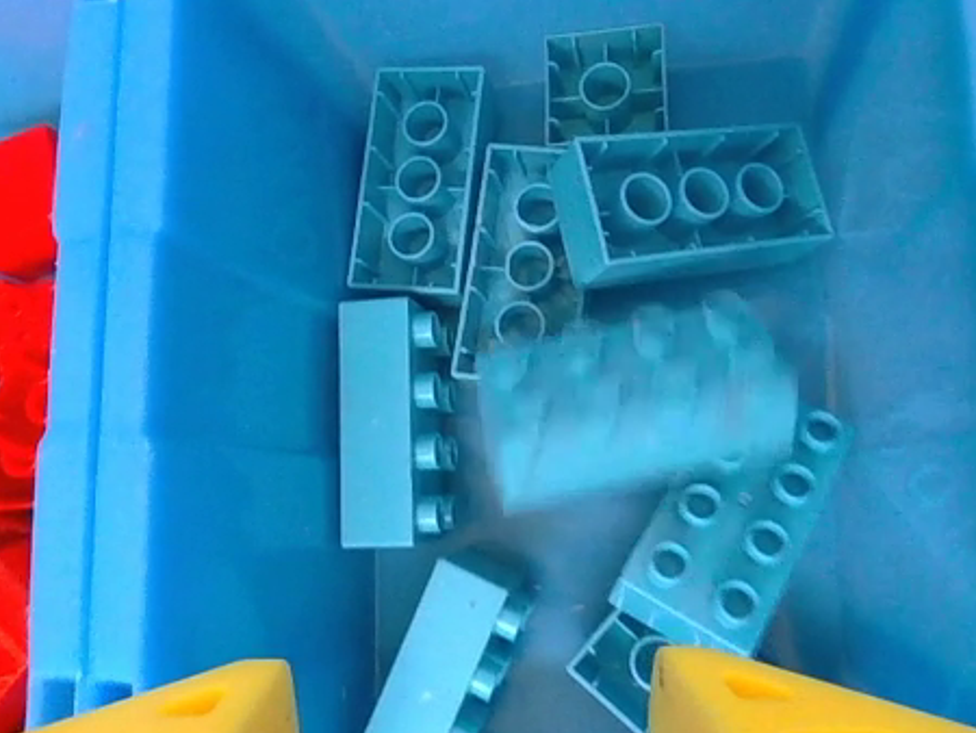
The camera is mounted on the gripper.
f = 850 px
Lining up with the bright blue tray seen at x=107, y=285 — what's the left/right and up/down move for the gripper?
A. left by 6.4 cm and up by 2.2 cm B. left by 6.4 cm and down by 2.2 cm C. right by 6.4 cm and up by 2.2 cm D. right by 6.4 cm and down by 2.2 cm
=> A
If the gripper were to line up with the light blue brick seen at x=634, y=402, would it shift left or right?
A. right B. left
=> A
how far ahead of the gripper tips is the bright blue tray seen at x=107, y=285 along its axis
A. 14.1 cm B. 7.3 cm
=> B
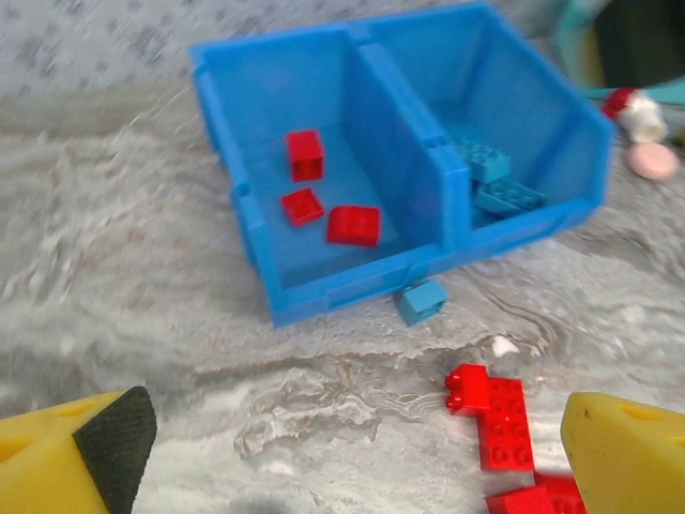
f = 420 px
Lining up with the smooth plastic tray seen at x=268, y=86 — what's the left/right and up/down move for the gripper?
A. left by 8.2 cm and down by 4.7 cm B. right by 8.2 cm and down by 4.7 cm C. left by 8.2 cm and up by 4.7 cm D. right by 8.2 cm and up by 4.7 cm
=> C
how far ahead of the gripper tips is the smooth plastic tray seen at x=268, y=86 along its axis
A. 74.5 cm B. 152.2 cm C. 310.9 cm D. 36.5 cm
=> D
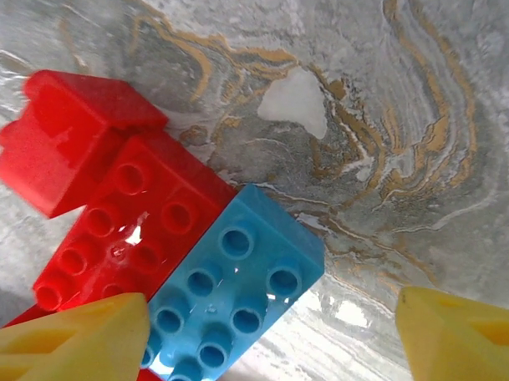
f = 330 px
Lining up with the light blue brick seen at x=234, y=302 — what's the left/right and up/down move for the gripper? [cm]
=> left by 1.1 cm and up by 0.2 cm
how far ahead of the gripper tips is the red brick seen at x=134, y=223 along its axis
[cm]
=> 0.8 cm
